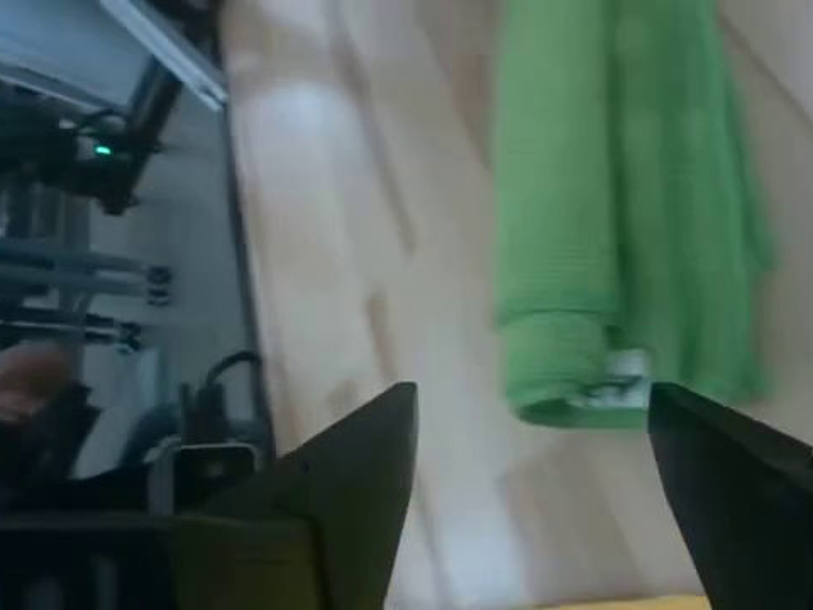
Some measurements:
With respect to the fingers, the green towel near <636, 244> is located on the right.
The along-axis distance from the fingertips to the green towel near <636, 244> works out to 5 centimeters.
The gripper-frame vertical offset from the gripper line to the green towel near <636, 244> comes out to 2 centimeters up.
